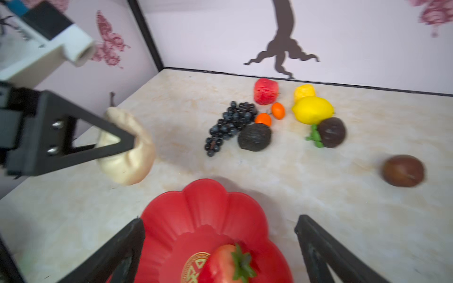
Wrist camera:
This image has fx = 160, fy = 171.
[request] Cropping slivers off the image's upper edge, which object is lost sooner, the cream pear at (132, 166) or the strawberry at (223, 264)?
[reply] The cream pear
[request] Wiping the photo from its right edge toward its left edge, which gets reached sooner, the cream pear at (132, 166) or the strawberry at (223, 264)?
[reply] The strawberry
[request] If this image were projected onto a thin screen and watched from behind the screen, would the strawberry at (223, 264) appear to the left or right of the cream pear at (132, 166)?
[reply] Left
